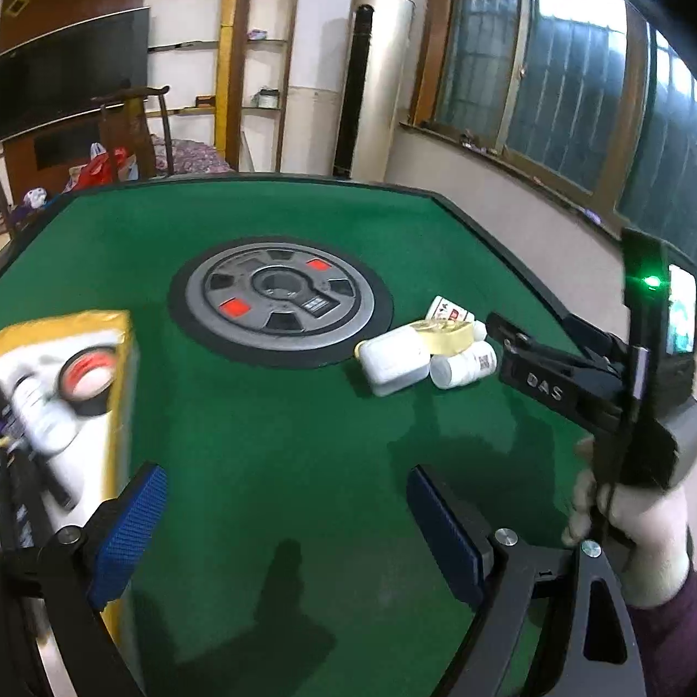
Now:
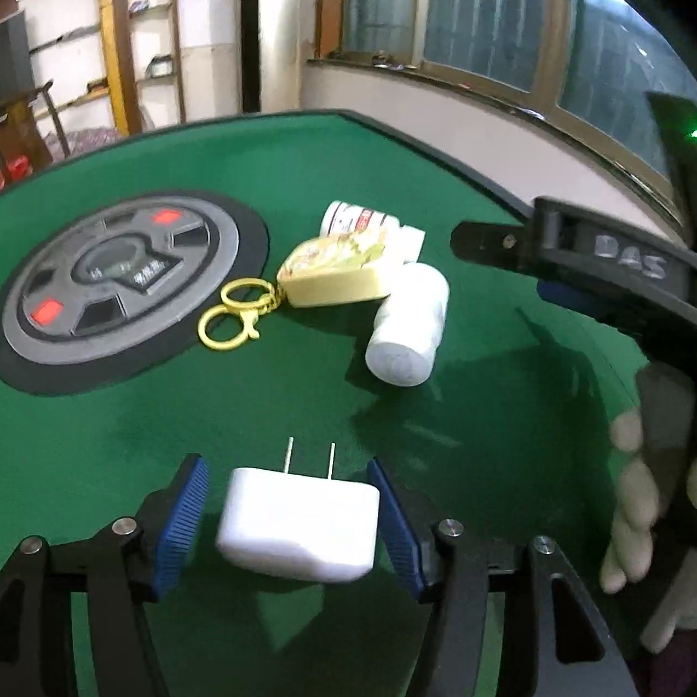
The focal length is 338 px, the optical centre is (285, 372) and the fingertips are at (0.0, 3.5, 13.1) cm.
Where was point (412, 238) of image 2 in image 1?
[481, 329]
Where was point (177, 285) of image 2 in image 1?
[336, 319]
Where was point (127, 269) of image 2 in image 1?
[295, 295]
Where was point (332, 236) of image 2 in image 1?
[435, 319]
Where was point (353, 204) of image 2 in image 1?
[449, 300]
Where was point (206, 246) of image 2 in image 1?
[353, 298]
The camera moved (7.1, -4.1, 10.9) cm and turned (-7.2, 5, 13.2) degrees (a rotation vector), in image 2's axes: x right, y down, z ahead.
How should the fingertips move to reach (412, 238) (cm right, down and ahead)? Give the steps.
Same point in image 1: (481, 329)
Lens distortion: too large to triangulate
Depth ≈ 18.1 cm
Right of the camera ≈ 7.6 cm
Down from the camera ≈ -8.0 cm
Offset = (right, down, depth) - fingertips = (7.6, -8.0, 18.1) - (0.0, 3.5, 13.1) = (7.6, -11.5, 5.0) cm
Between the fingers? no
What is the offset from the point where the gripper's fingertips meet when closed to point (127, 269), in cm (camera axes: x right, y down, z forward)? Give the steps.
Same point in image 1: (295, 295)
Lens distortion: too large to triangulate
Depth ≈ 20.8 cm
Right of the camera ≈ -11.0 cm
Down from the camera ≈ -7.2 cm
Offset = (right, down, depth) - fingertips = (-11.0, -7.2, 20.8) - (0.0, 3.5, 13.1) = (-11.0, -10.7, 7.7) cm
Between the fingers? no
